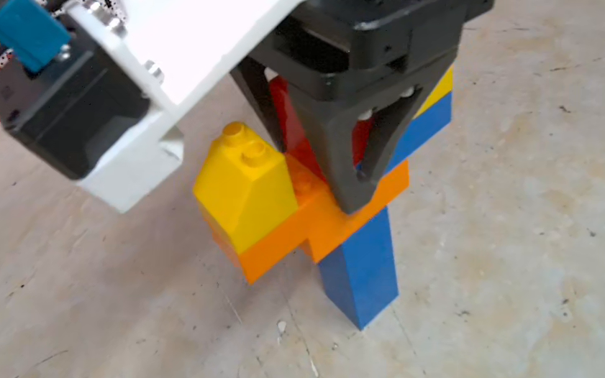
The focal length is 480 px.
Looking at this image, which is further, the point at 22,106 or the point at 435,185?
the point at 435,185

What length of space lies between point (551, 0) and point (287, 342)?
1.317 feet

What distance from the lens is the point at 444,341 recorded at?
277mm

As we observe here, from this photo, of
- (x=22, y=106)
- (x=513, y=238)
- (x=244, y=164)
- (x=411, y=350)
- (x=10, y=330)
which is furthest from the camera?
(x=10, y=330)

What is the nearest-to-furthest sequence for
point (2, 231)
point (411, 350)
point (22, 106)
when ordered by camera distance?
point (22, 106)
point (411, 350)
point (2, 231)

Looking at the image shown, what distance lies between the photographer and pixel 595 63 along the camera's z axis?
40.1cm

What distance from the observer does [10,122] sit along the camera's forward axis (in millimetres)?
116

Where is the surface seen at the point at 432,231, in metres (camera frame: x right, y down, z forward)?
(0.083, 0.024, 0.324)

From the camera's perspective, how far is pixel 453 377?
26.4 centimetres

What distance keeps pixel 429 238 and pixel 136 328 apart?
0.198 meters

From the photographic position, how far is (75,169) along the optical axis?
12.7cm

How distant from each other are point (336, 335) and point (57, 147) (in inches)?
8.22

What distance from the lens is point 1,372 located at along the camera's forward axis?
321 millimetres

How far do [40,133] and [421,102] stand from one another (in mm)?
138

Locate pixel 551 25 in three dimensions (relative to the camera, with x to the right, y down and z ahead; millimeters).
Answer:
(226, -142, 447)

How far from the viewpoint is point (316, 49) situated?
0.155 m

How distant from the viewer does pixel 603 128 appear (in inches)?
13.92

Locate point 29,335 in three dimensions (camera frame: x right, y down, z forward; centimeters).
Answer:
(-19.1, 9.4, 33.6)

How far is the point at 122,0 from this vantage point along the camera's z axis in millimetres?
126

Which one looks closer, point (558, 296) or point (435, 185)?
point (558, 296)

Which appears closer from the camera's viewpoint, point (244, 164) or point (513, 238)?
point (244, 164)

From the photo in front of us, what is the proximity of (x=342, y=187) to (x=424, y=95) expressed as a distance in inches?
1.84

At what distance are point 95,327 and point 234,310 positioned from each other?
0.324ft
